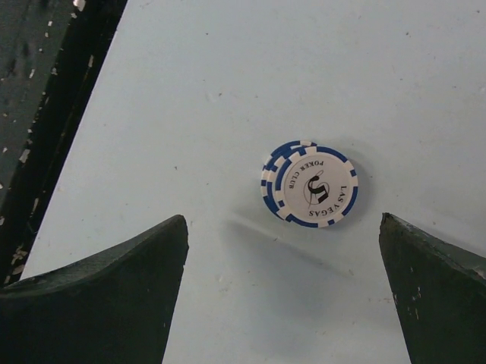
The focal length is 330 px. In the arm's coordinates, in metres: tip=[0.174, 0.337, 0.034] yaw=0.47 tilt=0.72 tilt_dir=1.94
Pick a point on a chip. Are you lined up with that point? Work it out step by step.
Chip: at (315, 185)
Where the gripper would land, going straight down: (280, 215)
Error right in the image: about 0.017 m
Error up in the image: about 0.015 m
Image right, in the arm's axes = (cos(yaw), sin(yaw)) = (cos(0.47), sin(0.47)) = (0.892, 0.453)
Image up, in the arm's axes = (-sin(yaw), cos(yaw)) = (-0.453, 0.892)
Move = error right * image right + error up * image up = 0.017 * (0.892, 0.453) + 0.015 * (-0.453, 0.892) = (0.008, 0.021) m
New position = tip + move = (0.174, 0.337) + (0.008, 0.021) = (0.182, 0.358) m
Length of the move = sqrt(0.008^2 + 0.021^2) = 0.022 m
Lined up (within 0.02 m)? 0.022 >= 0.02, so no
